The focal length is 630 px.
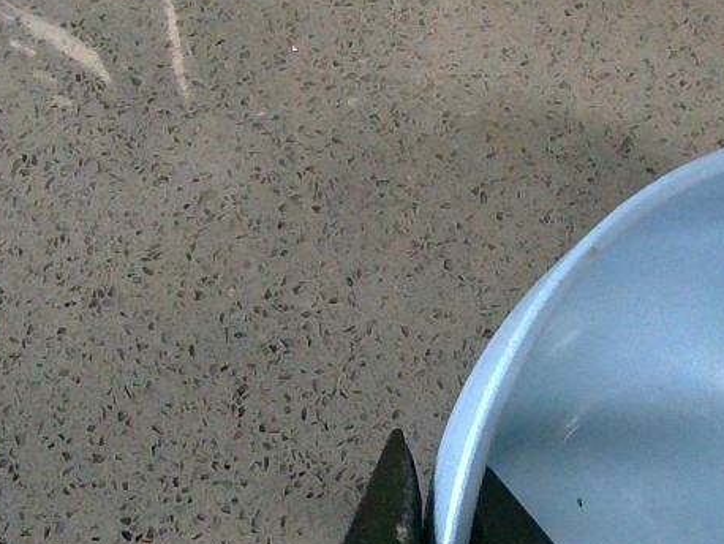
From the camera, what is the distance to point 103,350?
15.7 centimetres

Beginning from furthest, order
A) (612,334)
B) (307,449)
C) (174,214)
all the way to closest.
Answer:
(174,214)
(307,449)
(612,334)

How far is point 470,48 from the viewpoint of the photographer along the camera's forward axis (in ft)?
0.65

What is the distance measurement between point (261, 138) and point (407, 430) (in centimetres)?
9.1

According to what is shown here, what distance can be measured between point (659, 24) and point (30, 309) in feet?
0.67

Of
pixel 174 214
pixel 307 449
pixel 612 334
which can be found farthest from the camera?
pixel 174 214

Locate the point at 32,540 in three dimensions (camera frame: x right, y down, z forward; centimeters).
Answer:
(-7.6, 6.2, 14.0)

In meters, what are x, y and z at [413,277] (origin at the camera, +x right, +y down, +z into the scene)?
(0.014, 0.002, 0.170)

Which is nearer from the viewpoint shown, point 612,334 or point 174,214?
point 612,334

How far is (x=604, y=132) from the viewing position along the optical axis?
0.19 m

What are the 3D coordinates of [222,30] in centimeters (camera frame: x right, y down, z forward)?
(-4.2, -7.2, 19.6)

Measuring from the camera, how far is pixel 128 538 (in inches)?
5.57

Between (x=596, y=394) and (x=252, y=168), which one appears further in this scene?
(x=252, y=168)

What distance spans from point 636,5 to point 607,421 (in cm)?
14.7

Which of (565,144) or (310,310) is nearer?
(310,310)

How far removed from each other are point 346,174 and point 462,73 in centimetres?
5.0

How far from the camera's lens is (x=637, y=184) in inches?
7.24

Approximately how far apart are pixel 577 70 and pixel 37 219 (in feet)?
0.53

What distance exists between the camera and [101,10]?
19.6 cm

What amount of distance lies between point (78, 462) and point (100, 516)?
14 mm

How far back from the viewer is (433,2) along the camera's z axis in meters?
0.20

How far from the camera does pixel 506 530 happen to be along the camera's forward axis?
0.239 ft

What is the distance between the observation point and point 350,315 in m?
0.17
